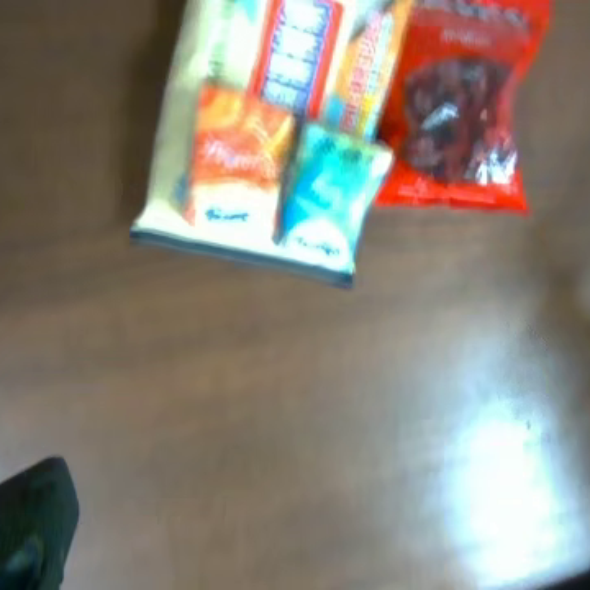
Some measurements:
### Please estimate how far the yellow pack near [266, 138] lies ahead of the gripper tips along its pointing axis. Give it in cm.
23 centimetres.

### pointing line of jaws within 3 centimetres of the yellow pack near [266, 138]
No.

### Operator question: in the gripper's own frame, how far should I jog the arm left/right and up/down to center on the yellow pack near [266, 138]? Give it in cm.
Left 4 centimetres, up 2 centimetres.

